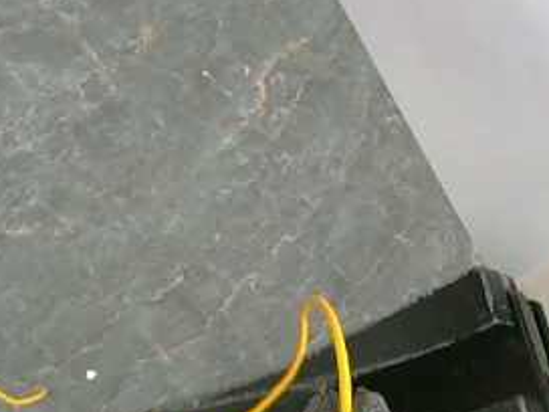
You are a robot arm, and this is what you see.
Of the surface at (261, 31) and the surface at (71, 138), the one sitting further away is the surface at (261, 31).
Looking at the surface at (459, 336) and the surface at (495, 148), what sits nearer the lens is the surface at (459, 336).
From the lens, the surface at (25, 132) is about 55.7 centimeters away.
